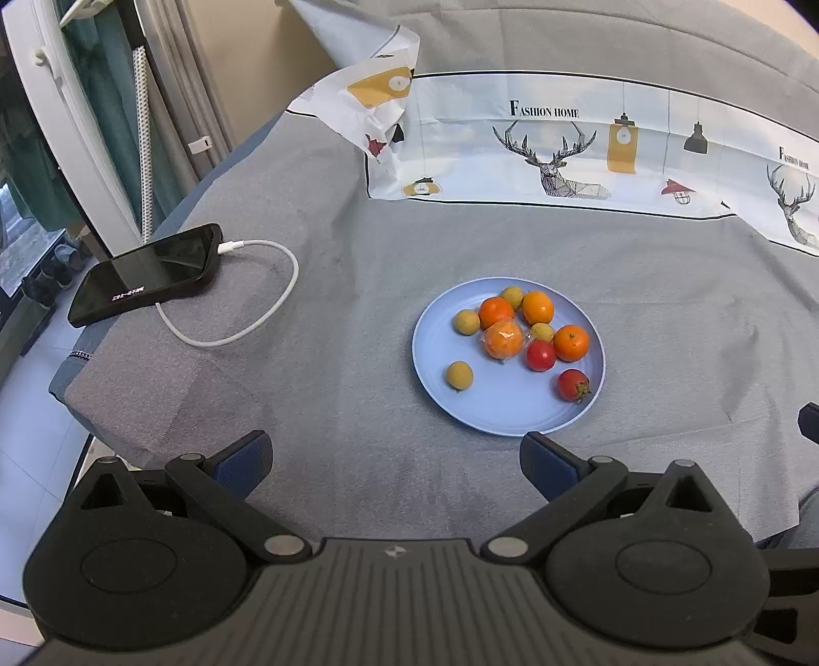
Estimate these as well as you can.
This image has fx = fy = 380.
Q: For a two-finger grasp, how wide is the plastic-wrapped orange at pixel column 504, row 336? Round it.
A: About 4 cm.
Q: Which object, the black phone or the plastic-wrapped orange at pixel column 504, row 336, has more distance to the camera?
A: The plastic-wrapped orange.
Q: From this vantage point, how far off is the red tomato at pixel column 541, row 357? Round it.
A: About 35 cm.
